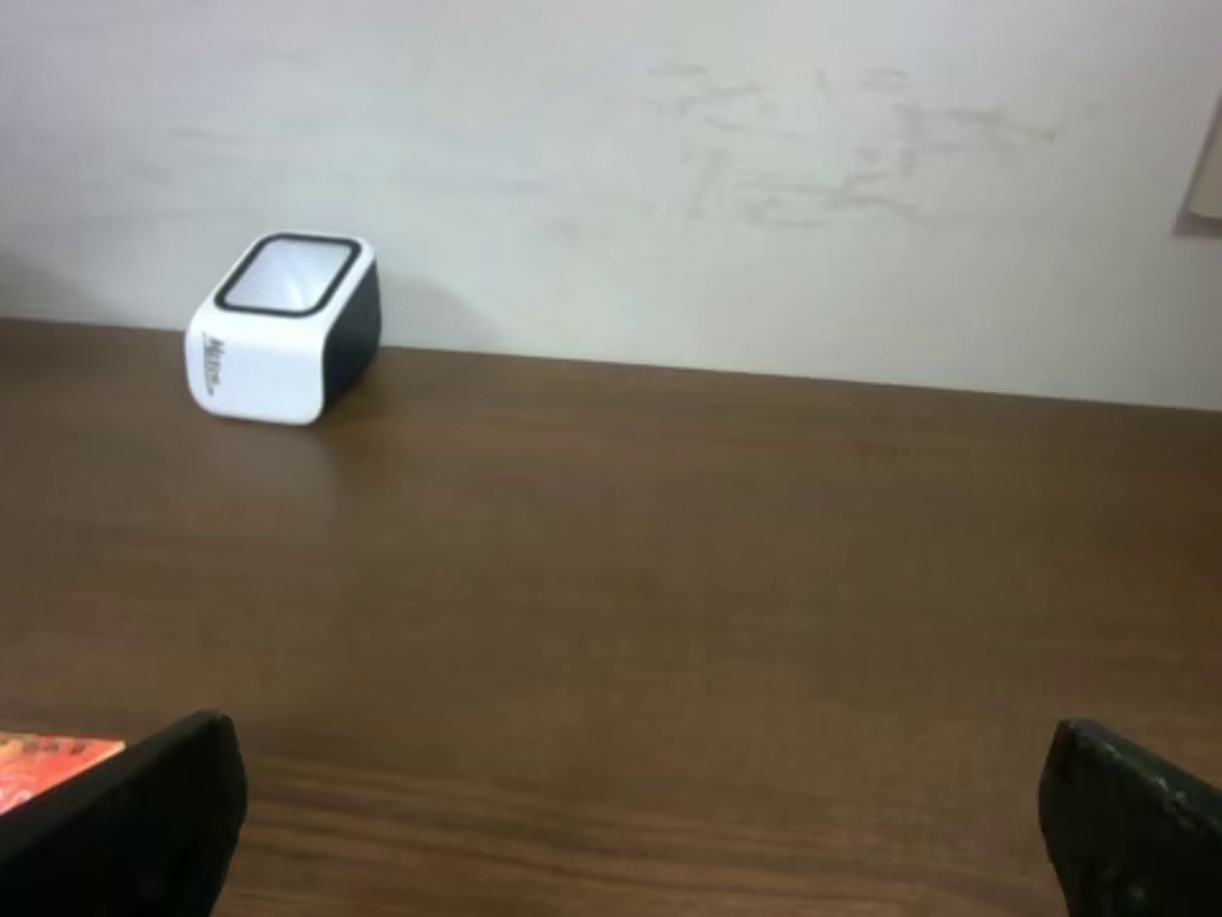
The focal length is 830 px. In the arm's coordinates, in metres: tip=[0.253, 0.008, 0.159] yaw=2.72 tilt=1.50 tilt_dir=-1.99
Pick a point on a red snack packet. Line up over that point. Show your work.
Red snack packet: pixel (11, 765)
Going straight down, the gripper lands: below the picture
Error right in the picture ≈ -0.191 m
Error up in the picture ≈ 0.109 m
Picture right, in the arm's axes = (cos(yaw), sin(yaw)) = (cos(2.72), sin(2.72)) = (-0.912, 0.409)
Picture up, in the arm's axes = (-sin(yaw), cos(yaw)) = (-0.409, -0.912)
Move = error right * picture right + error up * picture up = -0.191 * (-0.912, 0.409) + 0.109 * (-0.409, -0.912) = (0.130, -0.178) m
New position = tip + move = (0.253, 0.008) + (0.130, -0.178) = (0.383, -0.170) m
Length of the move = sqrt(0.130^2 + (-0.178)^2) = 0.220 m
Lined up before the move (within 0.02 m)? 0.220 >= 0.02, so no
